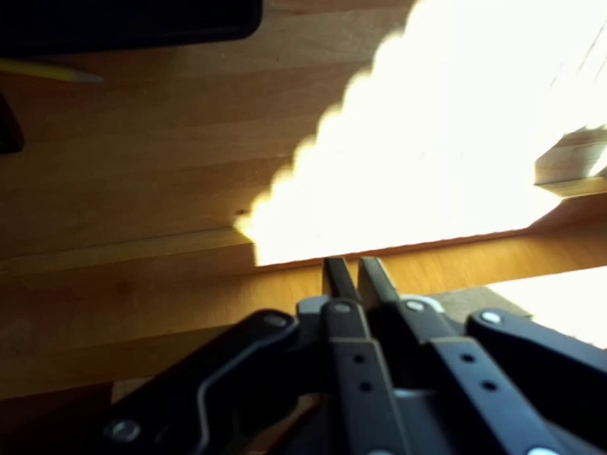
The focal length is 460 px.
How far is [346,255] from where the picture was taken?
0.394m

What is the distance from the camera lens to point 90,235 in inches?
13.09

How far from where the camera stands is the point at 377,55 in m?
0.273

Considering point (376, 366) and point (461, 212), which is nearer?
point (376, 366)

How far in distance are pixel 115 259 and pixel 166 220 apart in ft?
0.162

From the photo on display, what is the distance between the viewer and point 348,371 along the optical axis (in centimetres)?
9.4

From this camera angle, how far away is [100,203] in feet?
1.023

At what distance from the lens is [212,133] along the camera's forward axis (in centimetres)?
28.8

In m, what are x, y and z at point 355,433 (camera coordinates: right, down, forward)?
(0.008, 0.033, 0.075)

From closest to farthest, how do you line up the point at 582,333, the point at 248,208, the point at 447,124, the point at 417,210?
the point at 582,333 < the point at 447,124 < the point at 248,208 < the point at 417,210

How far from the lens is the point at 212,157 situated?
30.2 centimetres

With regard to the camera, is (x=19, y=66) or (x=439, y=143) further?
(x=439, y=143)

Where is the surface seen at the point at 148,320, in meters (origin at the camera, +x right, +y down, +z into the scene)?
(-0.119, 0.071, 0.349)

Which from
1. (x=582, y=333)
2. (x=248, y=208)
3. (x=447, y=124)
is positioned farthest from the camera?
(x=248, y=208)

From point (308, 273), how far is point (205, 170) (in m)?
0.128

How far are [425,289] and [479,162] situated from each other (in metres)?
0.106

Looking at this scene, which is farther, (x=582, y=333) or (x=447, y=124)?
(x=447, y=124)

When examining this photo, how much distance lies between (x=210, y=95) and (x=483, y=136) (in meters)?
0.195

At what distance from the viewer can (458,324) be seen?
132 mm

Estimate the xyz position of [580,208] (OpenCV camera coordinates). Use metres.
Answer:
(0.231, -0.016, 0.407)

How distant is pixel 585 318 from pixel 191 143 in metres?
0.230

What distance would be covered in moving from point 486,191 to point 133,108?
0.276 meters

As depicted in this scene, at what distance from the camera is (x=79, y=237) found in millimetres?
331
